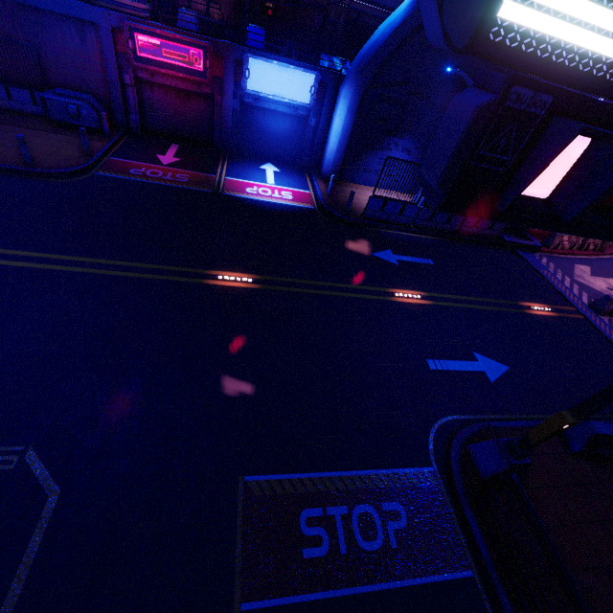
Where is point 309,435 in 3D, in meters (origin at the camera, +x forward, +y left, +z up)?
(6.75, -0.07, -2.84)

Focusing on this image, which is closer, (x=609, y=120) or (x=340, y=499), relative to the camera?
(x=609, y=120)

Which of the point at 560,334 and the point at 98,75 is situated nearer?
the point at 560,334

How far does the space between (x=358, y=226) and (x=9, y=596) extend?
47.6ft

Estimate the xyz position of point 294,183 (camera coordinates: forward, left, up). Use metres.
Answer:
(16.52, 0.65, 6.63)

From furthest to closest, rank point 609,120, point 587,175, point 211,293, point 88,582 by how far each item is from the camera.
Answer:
1. point 211,293
2. point 88,582
3. point 587,175
4. point 609,120

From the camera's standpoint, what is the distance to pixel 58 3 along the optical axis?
1278 cm

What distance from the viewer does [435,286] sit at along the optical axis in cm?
1223

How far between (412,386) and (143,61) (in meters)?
18.2

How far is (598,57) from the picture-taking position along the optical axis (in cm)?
158

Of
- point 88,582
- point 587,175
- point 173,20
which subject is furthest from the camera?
point 173,20

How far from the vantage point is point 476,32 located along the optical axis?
1.43 m

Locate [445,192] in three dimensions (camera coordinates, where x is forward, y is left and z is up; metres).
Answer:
(1.96, -0.89, 0.73)

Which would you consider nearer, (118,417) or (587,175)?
(587,175)

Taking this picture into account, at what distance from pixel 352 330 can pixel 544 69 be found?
8065mm

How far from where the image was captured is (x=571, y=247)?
1816cm

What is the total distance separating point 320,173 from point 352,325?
458 inches

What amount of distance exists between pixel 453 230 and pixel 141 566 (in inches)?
669

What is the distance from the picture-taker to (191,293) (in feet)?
29.6

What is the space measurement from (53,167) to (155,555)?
1394 cm

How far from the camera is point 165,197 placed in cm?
1253

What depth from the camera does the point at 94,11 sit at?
42.8ft

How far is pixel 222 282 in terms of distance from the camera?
381 inches
